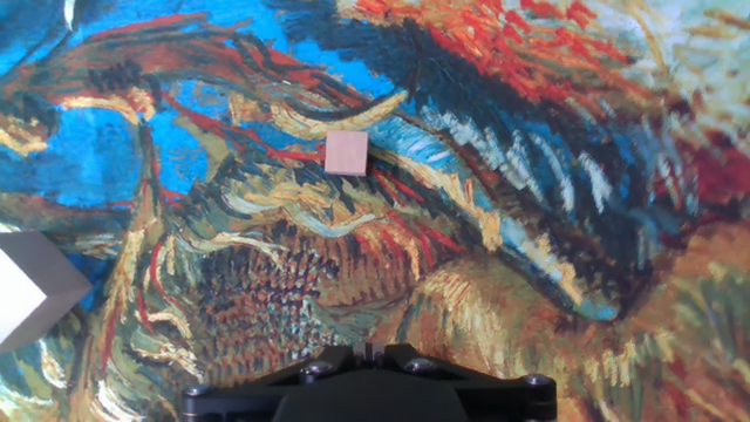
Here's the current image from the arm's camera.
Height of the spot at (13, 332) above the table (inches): 2.2
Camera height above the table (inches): 15.9
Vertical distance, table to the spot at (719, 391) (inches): 0.0
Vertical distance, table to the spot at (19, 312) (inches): 2.3
